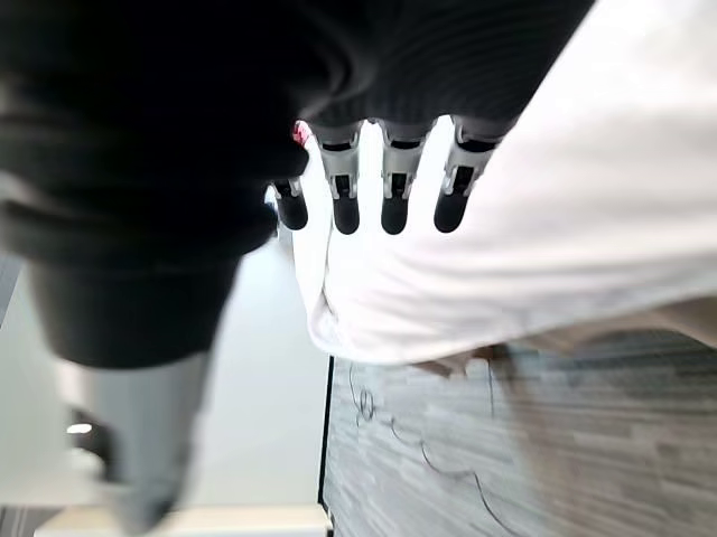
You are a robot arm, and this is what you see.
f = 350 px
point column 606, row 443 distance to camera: 664 millimeters
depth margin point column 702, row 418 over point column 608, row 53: 366 millimeters
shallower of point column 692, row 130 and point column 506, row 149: point column 692, row 130
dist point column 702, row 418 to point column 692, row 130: 621 millimeters
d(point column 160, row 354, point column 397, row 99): 73 millimeters
